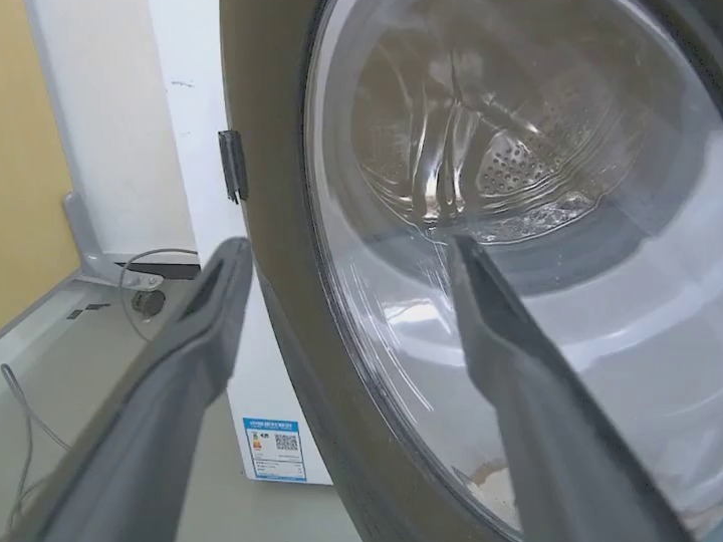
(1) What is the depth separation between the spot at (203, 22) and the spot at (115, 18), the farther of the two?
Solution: Approx. 495 millimeters.
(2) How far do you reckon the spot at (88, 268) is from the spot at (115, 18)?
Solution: Approx. 538 millimeters.
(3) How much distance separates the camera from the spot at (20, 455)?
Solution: Approx. 759 millimeters.
